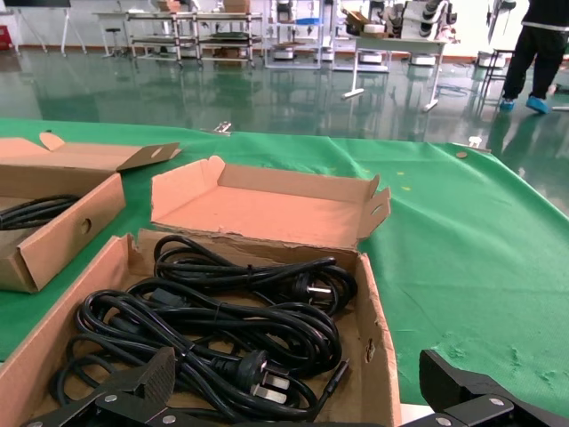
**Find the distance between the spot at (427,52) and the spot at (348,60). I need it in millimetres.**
about 2004 millimetres

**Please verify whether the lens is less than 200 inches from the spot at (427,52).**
yes

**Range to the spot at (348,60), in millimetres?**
about 4666 millimetres

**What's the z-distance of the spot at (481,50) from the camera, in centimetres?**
about 428.0 centimetres

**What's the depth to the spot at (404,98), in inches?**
about 137.0 inches

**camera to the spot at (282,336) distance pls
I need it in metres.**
about 0.282 metres

